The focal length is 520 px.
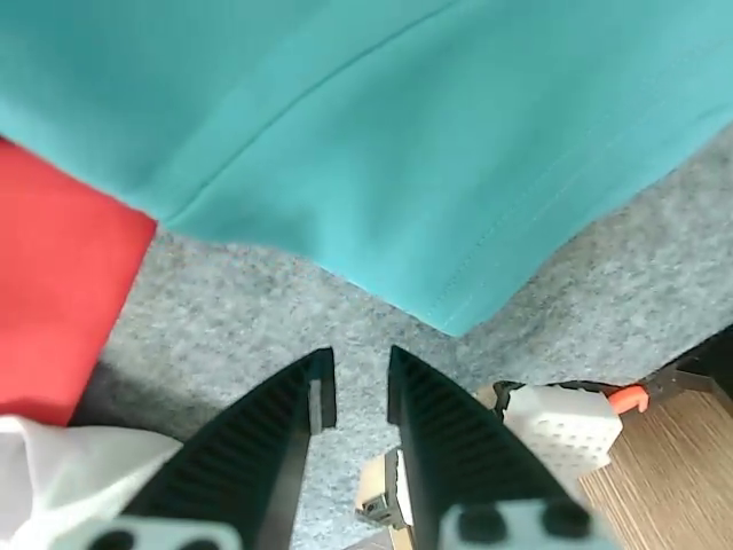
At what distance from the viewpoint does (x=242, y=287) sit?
14.2cm

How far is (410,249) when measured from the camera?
0.138 m

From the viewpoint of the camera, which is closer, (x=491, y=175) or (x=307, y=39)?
(x=307, y=39)

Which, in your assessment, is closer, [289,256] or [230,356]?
[289,256]

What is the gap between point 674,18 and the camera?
0.118 meters

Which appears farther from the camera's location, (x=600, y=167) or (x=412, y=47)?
(x=600, y=167)

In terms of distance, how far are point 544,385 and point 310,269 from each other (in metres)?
0.124

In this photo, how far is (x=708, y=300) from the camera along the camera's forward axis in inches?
8.03

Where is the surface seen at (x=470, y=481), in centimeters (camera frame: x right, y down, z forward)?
(1.7, 3.4, 8.6)

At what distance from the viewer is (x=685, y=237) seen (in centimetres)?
17.5

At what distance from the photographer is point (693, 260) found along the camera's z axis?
0.185 meters

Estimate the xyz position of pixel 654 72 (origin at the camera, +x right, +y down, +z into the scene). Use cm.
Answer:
(7.1, -5.0, 12.7)

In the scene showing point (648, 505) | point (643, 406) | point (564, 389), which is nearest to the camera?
point (564, 389)

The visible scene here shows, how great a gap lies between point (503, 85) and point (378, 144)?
3.2 cm

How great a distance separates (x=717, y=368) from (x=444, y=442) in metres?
0.193

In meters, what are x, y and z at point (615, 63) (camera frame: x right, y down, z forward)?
(0.059, -0.050, 0.123)

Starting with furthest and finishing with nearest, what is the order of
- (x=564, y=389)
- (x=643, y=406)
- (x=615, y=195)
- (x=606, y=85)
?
1. (x=643, y=406)
2. (x=564, y=389)
3. (x=615, y=195)
4. (x=606, y=85)

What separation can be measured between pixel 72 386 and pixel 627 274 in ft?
0.570

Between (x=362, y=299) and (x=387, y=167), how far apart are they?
4.9 centimetres

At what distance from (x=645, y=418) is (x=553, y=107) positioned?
1.084ft

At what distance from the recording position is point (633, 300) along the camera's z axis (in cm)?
19.1

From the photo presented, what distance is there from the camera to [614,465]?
0.370 meters

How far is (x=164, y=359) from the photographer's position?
6.05 inches
